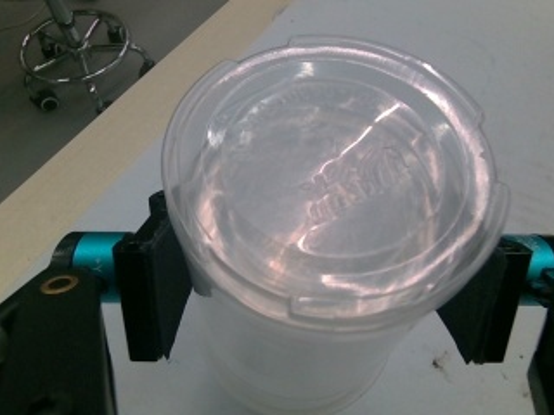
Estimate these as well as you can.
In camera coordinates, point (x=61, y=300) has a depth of 64 mm.
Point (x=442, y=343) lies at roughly 225 mm from the camera.
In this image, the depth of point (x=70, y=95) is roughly 1175 mm.
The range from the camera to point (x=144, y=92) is 343 mm.
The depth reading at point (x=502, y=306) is 81 mm.
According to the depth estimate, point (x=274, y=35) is 356 mm from the camera.
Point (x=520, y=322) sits 232 mm from the camera.
